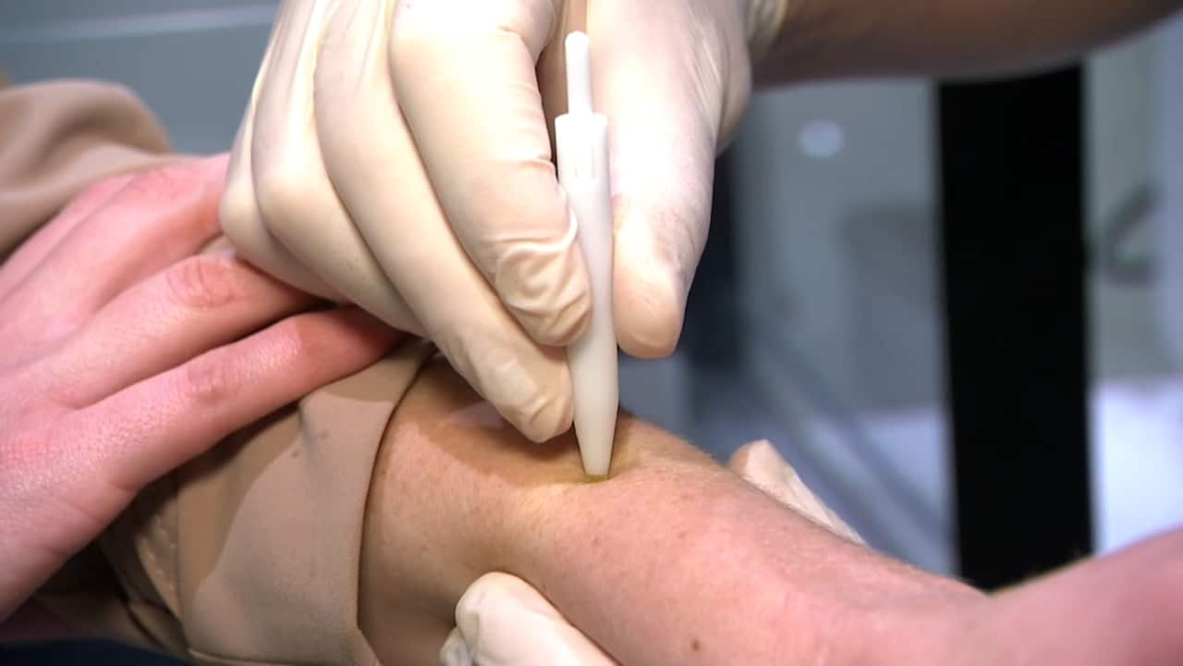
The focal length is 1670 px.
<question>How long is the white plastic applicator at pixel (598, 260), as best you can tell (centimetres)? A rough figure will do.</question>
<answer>12 cm</answer>
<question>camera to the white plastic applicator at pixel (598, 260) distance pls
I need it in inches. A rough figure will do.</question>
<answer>19 in</answer>
